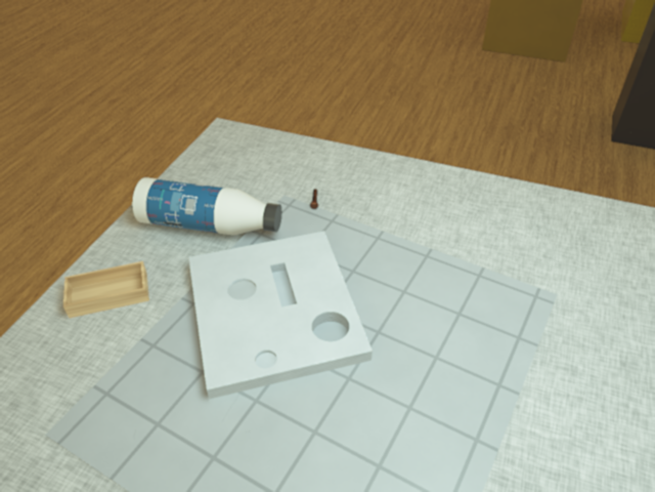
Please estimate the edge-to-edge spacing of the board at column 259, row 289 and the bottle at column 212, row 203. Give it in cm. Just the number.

1

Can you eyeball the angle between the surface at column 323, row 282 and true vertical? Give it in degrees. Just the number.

90

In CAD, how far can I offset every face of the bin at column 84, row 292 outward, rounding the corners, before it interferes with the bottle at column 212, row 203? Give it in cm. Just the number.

6

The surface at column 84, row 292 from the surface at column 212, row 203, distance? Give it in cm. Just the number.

15

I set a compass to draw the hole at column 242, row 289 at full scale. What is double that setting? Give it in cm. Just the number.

3

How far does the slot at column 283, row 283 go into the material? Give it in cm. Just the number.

1

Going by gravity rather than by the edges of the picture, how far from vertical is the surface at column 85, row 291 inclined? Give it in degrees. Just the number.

89

